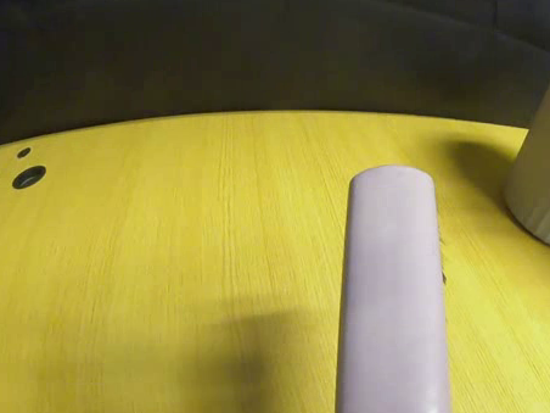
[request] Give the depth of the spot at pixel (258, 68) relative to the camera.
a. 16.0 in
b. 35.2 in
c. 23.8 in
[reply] c
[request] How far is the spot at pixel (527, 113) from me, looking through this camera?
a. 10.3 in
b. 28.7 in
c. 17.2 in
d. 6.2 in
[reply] b
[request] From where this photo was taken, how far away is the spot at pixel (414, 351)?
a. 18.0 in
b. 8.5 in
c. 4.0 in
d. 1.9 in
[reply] c
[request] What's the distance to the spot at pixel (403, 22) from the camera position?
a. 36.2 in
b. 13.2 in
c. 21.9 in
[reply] c
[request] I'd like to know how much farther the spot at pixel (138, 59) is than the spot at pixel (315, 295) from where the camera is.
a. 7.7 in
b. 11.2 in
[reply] a
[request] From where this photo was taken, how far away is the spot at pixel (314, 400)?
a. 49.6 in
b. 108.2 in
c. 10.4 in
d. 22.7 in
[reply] c
